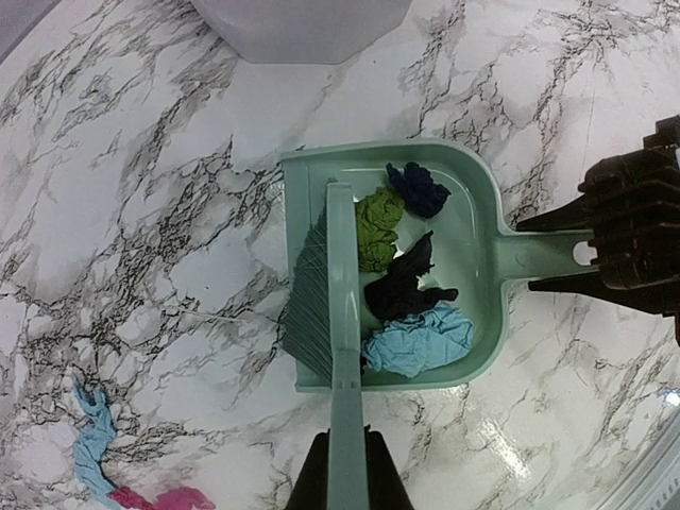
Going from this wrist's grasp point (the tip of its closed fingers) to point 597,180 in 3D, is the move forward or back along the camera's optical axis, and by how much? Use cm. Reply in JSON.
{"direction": "back", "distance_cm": 1.8}

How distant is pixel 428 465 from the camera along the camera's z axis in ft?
0.711

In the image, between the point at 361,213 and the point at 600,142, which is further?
the point at 600,142

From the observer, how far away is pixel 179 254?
0.214 meters

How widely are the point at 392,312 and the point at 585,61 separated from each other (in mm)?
277

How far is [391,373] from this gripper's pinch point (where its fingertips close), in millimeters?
108

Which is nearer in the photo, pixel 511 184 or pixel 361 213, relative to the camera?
pixel 361 213

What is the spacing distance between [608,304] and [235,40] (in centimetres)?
32.7

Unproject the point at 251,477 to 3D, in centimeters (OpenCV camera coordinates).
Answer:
(-6.6, 14.9, 21.2)

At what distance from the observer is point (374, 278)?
0.206 metres

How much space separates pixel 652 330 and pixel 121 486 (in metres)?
0.457

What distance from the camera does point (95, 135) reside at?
0.700 ft

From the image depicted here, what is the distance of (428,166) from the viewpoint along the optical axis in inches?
8.39

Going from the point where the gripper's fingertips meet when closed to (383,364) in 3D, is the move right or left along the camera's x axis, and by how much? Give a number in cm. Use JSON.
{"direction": "right", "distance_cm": 1.9}

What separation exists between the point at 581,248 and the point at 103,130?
1.087 ft

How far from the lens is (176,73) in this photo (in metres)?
0.217

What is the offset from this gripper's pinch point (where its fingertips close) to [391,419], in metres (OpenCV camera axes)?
(0.028, 0.049, 0.124)

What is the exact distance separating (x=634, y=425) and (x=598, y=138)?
250 millimetres

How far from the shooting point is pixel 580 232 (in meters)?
0.170

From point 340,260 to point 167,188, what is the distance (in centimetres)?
14.5

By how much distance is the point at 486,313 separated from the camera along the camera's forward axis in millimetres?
204

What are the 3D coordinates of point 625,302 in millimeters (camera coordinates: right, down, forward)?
(129, 19, 131)

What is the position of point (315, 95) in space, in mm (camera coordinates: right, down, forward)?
(-21, -111, 221)

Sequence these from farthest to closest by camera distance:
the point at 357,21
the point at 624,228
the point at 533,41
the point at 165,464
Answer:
the point at 533,41 → the point at 165,464 → the point at 357,21 → the point at 624,228

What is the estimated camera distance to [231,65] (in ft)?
0.719

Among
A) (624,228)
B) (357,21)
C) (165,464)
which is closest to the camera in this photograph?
(624,228)
